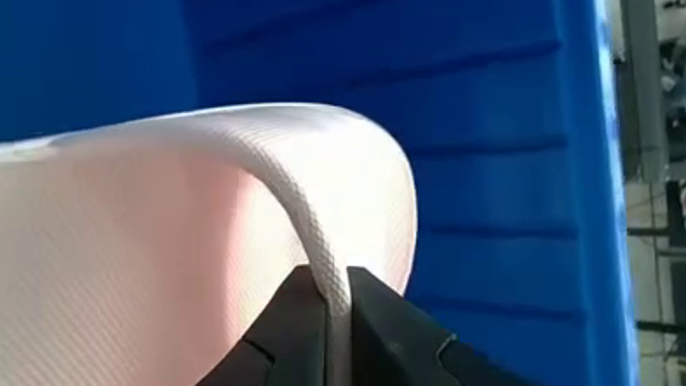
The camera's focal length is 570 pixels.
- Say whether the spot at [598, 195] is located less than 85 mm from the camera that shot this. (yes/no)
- no
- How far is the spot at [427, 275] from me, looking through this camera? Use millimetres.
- About 240 mm.
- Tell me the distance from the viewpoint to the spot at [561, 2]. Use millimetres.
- About 192 mm from the camera.
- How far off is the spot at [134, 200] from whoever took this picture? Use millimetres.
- That's 132 mm.
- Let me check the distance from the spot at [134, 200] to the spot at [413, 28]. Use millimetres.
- About 136 mm, straight-line.
